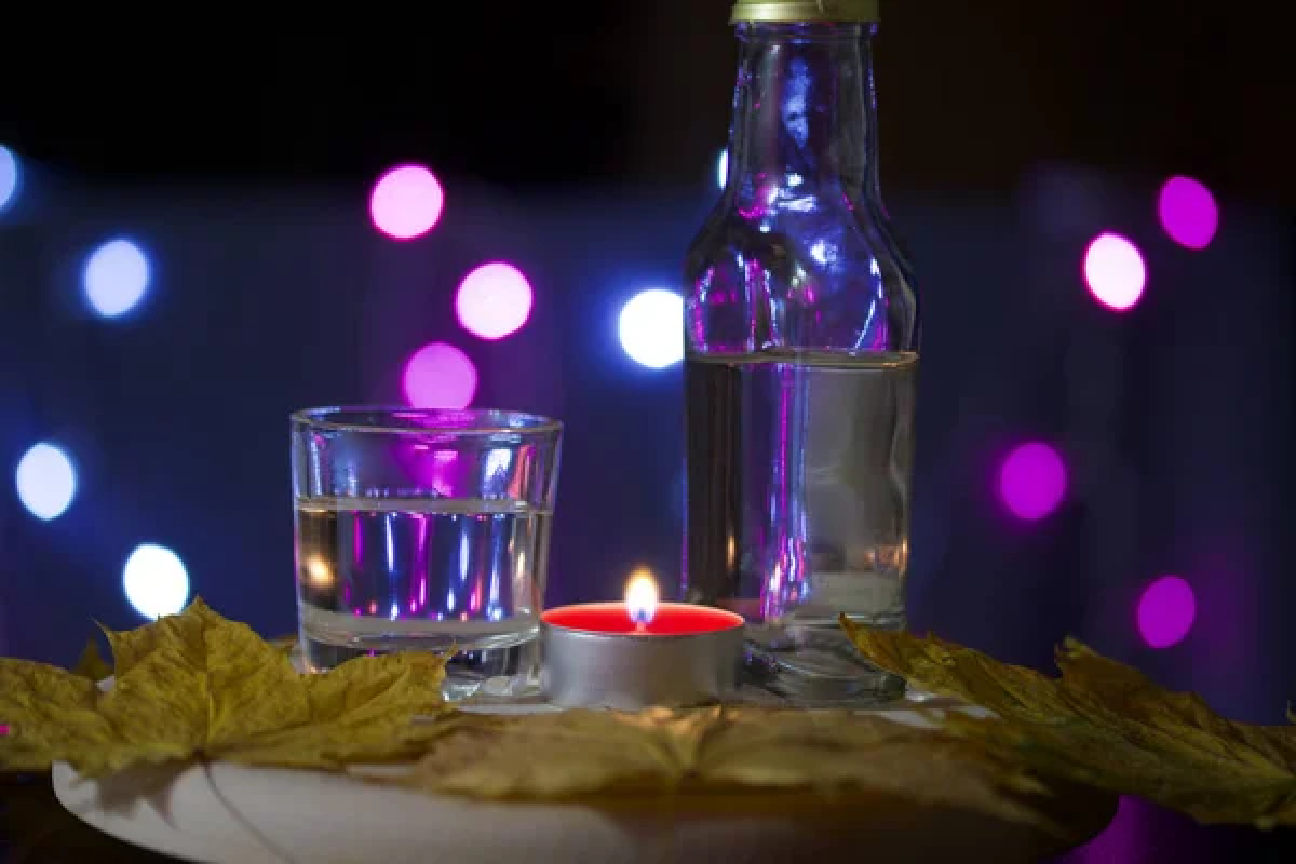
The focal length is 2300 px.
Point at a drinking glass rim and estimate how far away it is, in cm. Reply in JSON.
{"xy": [392, 428], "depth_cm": 44.4}
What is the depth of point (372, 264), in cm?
70.4
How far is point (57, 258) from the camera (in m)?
0.707
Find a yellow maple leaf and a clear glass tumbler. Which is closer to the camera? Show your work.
Yellow maple leaf: pixel (739, 765), depth: about 36.2 cm
Clear glass tumbler: pixel (424, 536), depth: about 45.1 cm
Compare the depths: 36.2 < 45.1
Answer: yellow maple leaf
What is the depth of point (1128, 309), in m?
0.692
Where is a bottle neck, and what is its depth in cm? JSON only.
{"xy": [804, 111], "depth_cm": 47.5}
